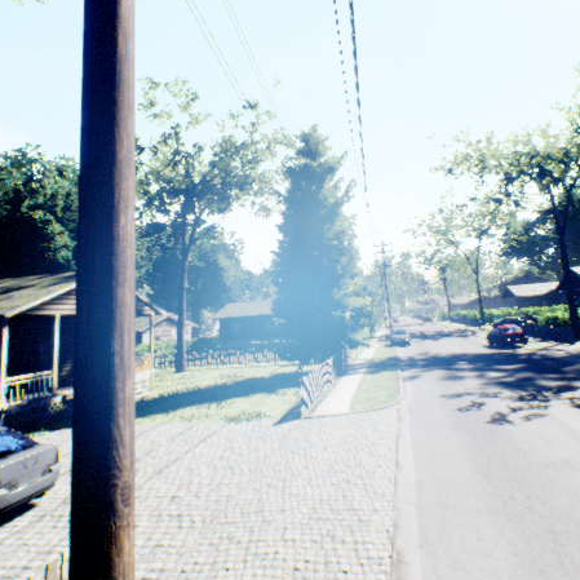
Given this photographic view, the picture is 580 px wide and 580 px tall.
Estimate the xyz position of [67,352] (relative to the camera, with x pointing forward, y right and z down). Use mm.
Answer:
(26926, -13383, 3567)

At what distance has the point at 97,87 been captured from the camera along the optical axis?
192 centimetres

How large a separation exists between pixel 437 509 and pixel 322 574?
2.54 meters

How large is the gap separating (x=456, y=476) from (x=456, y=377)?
12.6 m

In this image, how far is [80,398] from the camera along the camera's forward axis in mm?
1847

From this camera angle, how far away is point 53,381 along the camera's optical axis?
63.4ft

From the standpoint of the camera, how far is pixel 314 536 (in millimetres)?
6944

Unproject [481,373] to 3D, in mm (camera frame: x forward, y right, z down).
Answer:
(20751, 9708, 4147)

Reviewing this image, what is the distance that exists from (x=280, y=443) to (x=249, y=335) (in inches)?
1955

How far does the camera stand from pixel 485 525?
675 cm

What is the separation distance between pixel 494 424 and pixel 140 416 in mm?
13489

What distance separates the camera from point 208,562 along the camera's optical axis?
21.9 ft

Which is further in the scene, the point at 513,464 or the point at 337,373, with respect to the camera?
the point at 337,373

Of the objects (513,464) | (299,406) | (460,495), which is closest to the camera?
(460,495)

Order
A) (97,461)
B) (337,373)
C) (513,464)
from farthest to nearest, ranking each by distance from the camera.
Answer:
1. (337,373)
2. (513,464)
3. (97,461)

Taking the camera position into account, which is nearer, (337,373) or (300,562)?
(300,562)

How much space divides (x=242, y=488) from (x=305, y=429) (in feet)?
14.6

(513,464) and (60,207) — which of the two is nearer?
(513,464)

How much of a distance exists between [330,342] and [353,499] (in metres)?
17.8

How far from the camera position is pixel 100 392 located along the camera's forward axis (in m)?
1.84

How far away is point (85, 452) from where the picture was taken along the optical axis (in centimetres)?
181

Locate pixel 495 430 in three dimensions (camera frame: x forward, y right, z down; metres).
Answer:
(11.39, 5.66, 3.79)

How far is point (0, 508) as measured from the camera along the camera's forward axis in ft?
28.3
